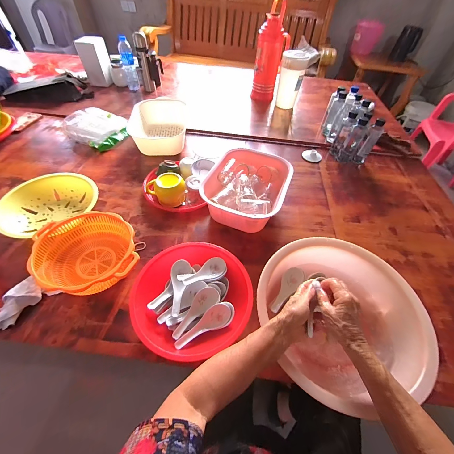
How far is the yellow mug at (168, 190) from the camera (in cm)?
70.9
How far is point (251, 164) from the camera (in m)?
0.634
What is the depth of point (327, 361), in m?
0.415
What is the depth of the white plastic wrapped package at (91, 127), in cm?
93.6
